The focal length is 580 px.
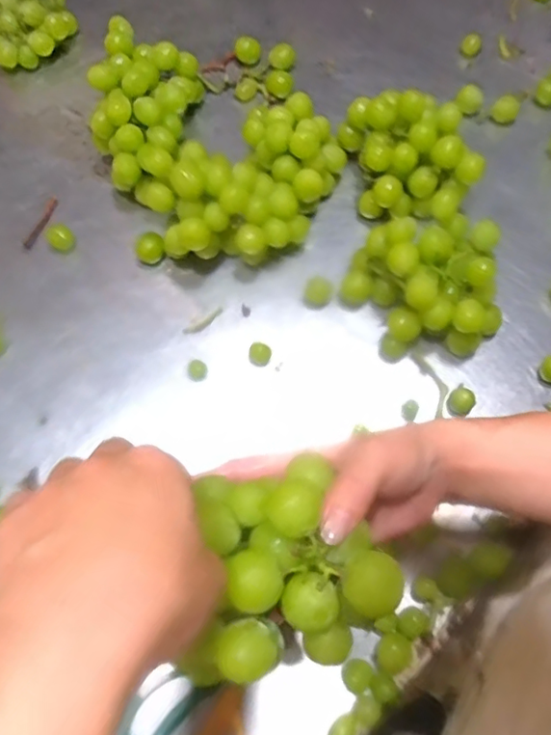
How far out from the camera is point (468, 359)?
515 millimetres

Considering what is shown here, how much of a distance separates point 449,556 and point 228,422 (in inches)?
8.19

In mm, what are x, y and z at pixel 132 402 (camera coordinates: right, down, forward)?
(-125, 31, 509)

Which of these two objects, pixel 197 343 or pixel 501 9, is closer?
pixel 197 343

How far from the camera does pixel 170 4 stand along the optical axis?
27.63 inches

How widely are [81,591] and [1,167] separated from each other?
1.912ft

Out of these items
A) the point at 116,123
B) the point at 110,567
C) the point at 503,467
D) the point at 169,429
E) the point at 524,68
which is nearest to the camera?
the point at 110,567

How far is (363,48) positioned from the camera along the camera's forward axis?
2.133ft

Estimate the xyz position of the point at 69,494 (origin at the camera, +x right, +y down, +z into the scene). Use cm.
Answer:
(-7.3, 4.5, 20.8)

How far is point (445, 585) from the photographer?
450 mm

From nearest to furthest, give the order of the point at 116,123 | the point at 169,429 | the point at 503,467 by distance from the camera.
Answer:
the point at 503,467 < the point at 169,429 < the point at 116,123

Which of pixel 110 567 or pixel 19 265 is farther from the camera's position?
pixel 19 265

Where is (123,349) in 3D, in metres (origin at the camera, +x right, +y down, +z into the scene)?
(-0.139, -0.016, 0.534)

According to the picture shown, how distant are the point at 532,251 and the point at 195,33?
1.505ft

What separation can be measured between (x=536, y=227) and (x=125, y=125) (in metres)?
0.409

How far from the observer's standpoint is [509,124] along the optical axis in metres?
0.617

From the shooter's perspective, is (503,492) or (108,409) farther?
(108,409)

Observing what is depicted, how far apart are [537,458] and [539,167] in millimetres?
395

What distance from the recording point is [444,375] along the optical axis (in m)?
0.513

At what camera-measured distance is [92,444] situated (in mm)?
489

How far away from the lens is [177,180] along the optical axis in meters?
0.508

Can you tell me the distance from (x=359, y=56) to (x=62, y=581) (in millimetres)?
642

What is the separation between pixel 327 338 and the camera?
539mm
